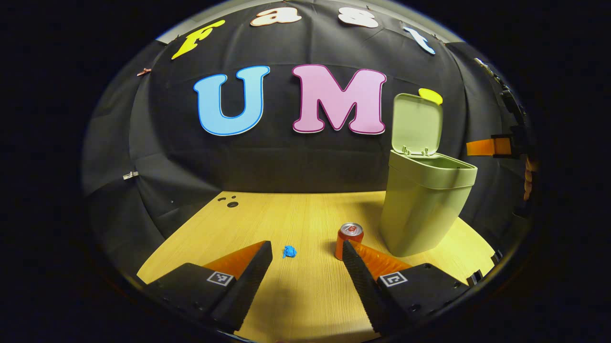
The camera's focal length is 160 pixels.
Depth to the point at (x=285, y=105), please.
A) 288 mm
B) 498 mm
B)
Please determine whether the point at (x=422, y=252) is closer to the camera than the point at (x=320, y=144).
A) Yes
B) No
A)
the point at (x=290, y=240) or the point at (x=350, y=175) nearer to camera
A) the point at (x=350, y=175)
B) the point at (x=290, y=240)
B)
